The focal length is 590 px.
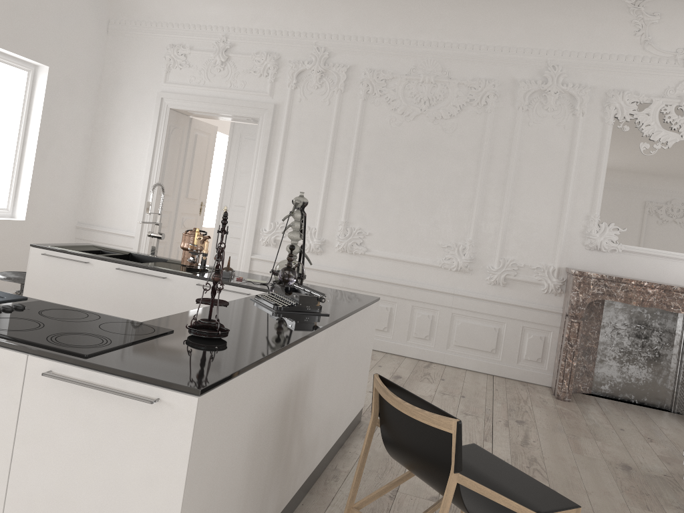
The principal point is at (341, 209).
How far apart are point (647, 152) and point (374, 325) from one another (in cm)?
363

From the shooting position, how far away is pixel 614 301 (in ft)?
19.8

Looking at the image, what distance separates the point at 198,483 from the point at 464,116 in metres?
5.31

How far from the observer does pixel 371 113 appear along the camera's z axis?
21.9ft

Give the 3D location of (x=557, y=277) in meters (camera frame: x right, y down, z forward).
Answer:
(2.21, 0.70, 6.06)

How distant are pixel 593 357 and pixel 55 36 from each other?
22.5 ft

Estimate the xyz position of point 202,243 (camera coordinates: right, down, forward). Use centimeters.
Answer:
(-104, 25, 437)

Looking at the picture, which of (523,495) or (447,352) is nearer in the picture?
(523,495)

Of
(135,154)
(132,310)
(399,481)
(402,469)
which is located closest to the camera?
(399,481)

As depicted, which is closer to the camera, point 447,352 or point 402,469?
point 402,469

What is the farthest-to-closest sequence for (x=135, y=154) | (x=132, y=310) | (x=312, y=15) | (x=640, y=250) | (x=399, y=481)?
(x=135, y=154)
(x=312, y=15)
(x=640, y=250)
(x=132, y=310)
(x=399, y=481)

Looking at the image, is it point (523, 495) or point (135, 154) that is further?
point (135, 154)

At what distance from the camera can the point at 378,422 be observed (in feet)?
8.41

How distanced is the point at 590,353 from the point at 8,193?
6.54m

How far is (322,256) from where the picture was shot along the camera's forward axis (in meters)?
6.73

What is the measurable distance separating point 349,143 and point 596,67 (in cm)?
271

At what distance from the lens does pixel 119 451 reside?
1.69 m

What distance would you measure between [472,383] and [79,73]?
5770mm

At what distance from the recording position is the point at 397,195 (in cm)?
655

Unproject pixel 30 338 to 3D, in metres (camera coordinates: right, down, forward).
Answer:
(-0.99, 0.41, 1.87)

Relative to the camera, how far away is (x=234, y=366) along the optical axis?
1.93m

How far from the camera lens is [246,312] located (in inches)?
114

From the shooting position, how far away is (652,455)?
440cm
